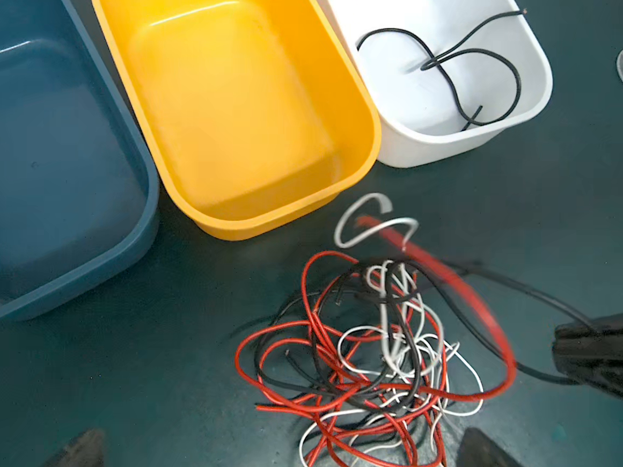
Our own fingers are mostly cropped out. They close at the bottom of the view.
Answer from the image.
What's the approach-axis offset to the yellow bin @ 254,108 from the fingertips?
Roughly 28.5 cm.

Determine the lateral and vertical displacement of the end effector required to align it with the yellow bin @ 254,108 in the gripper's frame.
Left: 2.3 cm, up: 4.7 cm.

